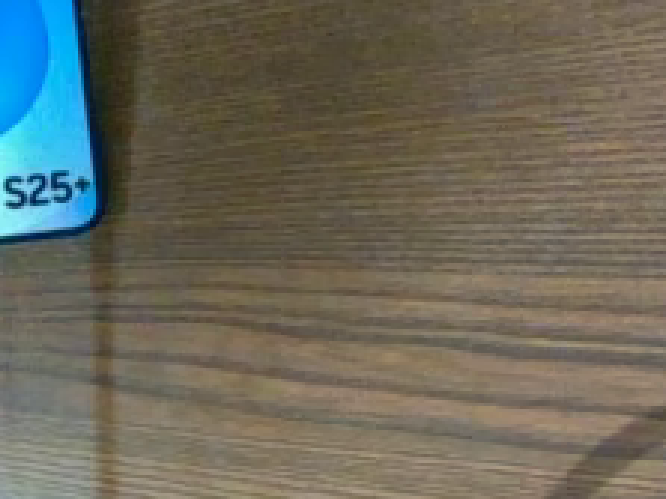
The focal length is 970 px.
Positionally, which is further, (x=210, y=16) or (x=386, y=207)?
(x=210, y=16)

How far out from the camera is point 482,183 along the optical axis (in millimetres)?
232

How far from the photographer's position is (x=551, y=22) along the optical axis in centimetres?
22.7

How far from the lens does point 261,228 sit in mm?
254

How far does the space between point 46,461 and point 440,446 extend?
119 millimetres

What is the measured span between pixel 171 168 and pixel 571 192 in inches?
3.99

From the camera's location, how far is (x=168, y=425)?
0.862 feet

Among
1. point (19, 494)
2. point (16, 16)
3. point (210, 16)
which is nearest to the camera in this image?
point (16, 16)

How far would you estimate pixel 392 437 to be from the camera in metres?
0.238

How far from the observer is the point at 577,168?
22.4 centimetres

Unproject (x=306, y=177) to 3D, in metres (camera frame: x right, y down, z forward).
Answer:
(-0.008, -0.018, 0.249)

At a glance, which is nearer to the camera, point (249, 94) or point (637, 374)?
point (637, 374)

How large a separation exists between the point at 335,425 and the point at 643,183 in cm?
8.6

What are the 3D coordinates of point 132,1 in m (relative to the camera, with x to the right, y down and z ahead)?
(-0.056, -0.070, 0.272)

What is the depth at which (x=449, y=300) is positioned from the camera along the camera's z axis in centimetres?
23.3

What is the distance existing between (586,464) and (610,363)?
0.022 meters

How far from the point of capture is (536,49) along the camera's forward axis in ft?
0.748

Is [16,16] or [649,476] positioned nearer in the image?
[649,476]

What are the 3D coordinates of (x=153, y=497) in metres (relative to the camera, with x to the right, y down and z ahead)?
(-0.049, 0.069, 0.264)

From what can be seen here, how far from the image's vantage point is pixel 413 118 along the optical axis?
23.8 cm

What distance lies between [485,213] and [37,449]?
147 mm

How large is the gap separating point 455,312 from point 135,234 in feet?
0.298

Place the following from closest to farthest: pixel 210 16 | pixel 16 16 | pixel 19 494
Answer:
pixel 16 16, pixel 210 16, pixel 19 494
